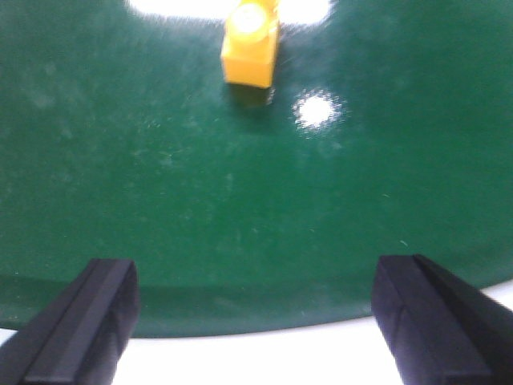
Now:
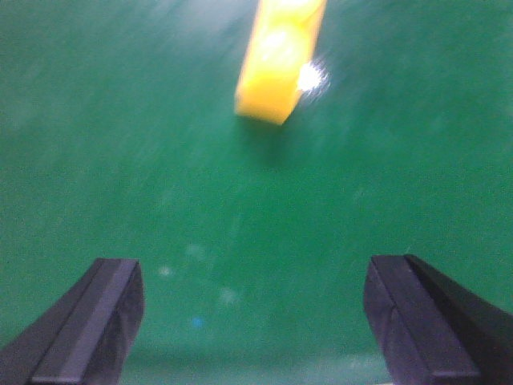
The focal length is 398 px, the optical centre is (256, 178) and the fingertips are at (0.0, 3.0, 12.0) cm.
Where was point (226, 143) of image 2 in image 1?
[217, 109]
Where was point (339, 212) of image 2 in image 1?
[321, 166]
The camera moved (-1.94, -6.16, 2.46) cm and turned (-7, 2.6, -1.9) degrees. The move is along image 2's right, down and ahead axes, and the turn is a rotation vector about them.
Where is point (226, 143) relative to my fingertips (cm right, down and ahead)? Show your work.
In image 1: (217, 109)
Lens distortion: small
Corrected for the turn = (217, 109) rotated by (7, -2.6, 1.9) degrees = (200, 55)
Shift in y = 55 - 143 = -88 px
Pixels from centre = 55 - 178 = -123 px
Depth = (focal length · move down - pixels from centre · move ahead) / shift = (398 · (-6.16) - (-123) · 2.46) / (-88) = (-2451.68 - (-302.58)) / (-88) = -2149.1 / (-88) = 24.4 cm
Right of the camera = (x - centre x) · depth / focal length = (226 - 256) · 24.4 / 398 = -1.8 cm
Down from the camera = (y - centre y) · depth / focal length = (143 - 178) · 24.4 / 398 = -2.1 cm
Offset = (right, down, depth) - fingertips = (-1.8, -2.1, 24.4) - (0.0, 3.0, 12.0) = (-1.8, -5.1, 12.4) cm
Between the fingers? no
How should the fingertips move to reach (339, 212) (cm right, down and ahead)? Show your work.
In image 1: (321, 166)
Lens distortion: small
Corrected for the turn = (321, 166) rotated by (7, -2.6, 1.9) degrees = (304, 119)
Shift in y = 119 - 212 = -93 px
Pixels from centre = 119 - 178 = -59 px
Depth = (focal length · move down - pixels from centre · move ahead) / shift = (398 · (-6.16) - (-59) · 2.46) / (-93) = (-2451.68 - (-145.14)) / (-93) = -2306.54 / (-93) = 24.8 cm
Right of the camera = (x - centre x) · depth / focal length = (339 - 256) · 24.8 / 398 = 5.2 cm
Down from the camera = (y - centre y) · depth / focal length = (212 - 178) · 24.8 / 398 = 2.1 cm
Offset = (right, down, depth) - fingertips = (5.2, 2.1, 24.8) - (0.0, 3.0, 12.0) = (5.2, -0.9, 12.8) cm
Between the fingers? no
